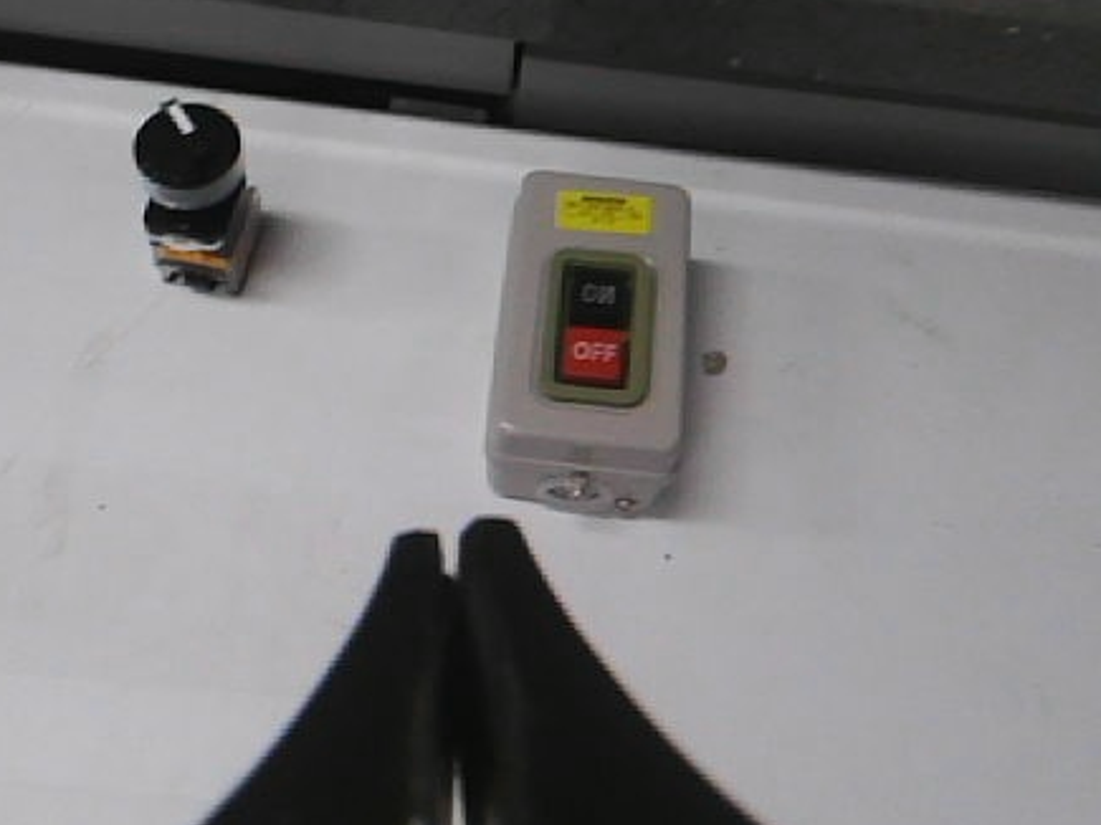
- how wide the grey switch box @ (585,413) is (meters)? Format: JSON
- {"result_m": 0.056}
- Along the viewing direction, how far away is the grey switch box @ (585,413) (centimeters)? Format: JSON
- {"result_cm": 36.8}
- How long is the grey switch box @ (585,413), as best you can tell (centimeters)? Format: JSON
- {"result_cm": 10.9}
